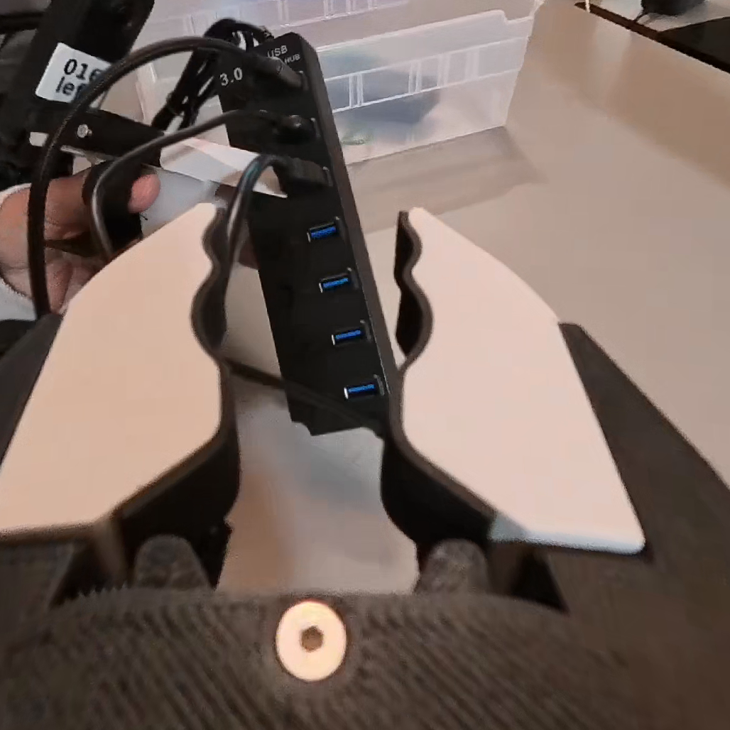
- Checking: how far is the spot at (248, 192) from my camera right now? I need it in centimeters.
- Maybe 19.3cm.
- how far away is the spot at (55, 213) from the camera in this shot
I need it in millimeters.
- It's roughly 253mm from the lens.
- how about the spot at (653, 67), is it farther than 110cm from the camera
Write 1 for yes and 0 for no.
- 0
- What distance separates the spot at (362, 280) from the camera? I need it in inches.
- Somewhere near 9.1in.
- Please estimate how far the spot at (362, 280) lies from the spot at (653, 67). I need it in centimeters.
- Just about 46.5cm.
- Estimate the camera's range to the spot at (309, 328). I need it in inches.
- Depth: 9.3in.
